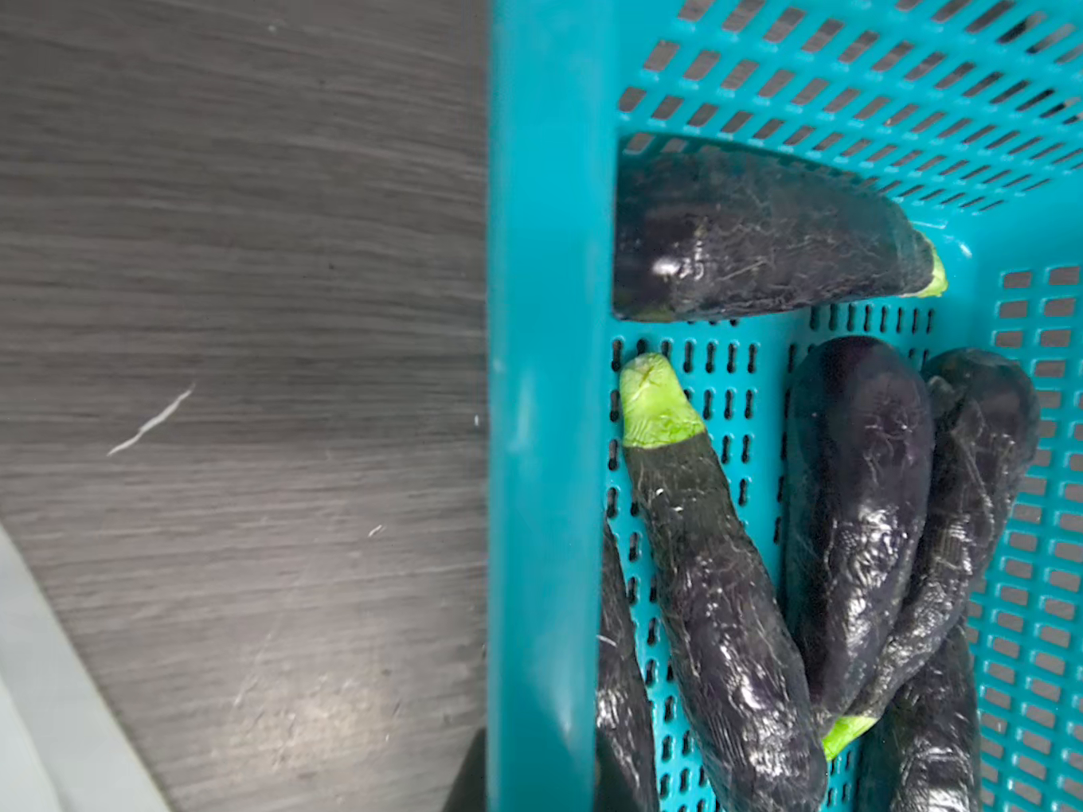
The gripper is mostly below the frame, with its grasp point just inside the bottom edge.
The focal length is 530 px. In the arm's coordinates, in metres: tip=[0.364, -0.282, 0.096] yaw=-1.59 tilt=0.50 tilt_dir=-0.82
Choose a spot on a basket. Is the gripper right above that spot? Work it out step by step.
Basket: pixel (1066, 132)
Where the gripper would land: (440, 599)
Offset right in the picture ≈ 0.157 m
Offset up in the picture ≈ 0.125 m
Picture right, in the arm's axes = (cos(yaw), sin(yaw)) = (cos(-1.59), sin(-1.59)) = (-0.019, -1.000)
Picture up, in the arm's axes = (-sin(yaw), cos(yaw)) = (1.000, -0.019)
Move = offset right * picture right + offset up * picture up = 0.157 * (-0.019, -1.000) + 0.125 * (1.000, -0.019) = (0.122, -0.159) m
Goal = tip + move = (0.364, -0.282) + (0.122, -0.159) = (0.486, -0.441) m
Distance to move = sqrt(0.122^2 + (-0.159)^2) = 0.200 m
Lined up (within 0.02 m)? 0.200 >= 0.02, so no
